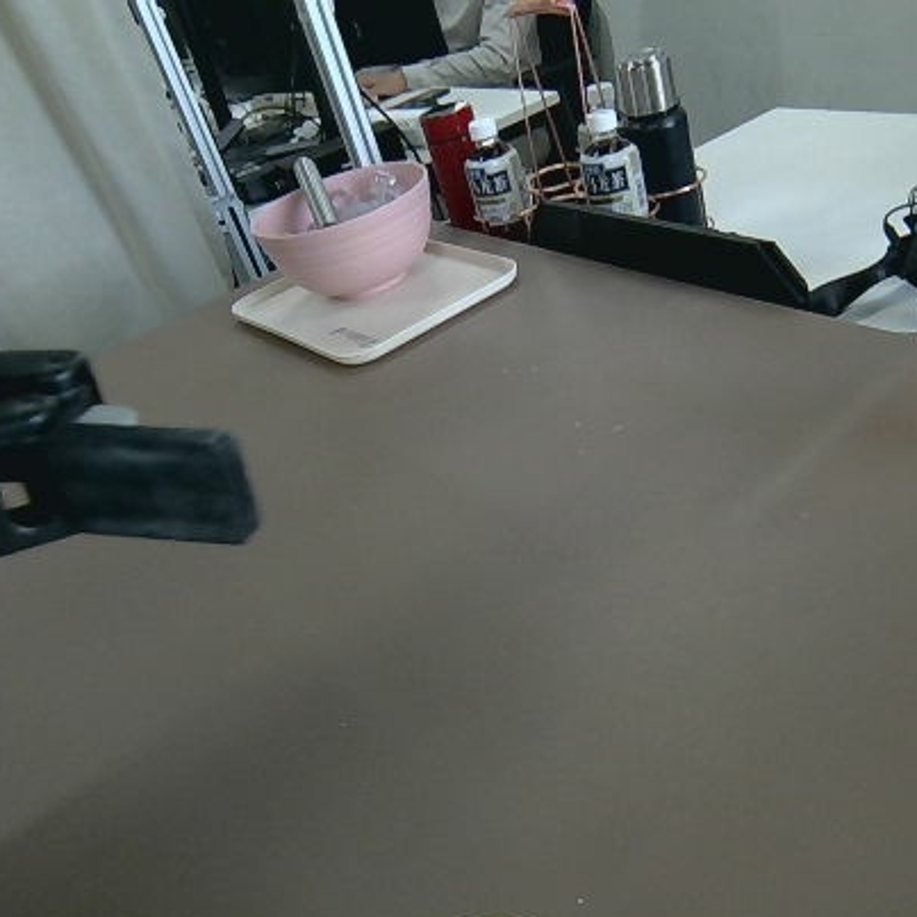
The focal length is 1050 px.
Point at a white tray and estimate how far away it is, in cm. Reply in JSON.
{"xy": [353, 331], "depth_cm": 106.0}
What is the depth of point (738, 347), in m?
0.838
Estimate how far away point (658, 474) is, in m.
0.724
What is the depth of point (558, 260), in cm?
109.0
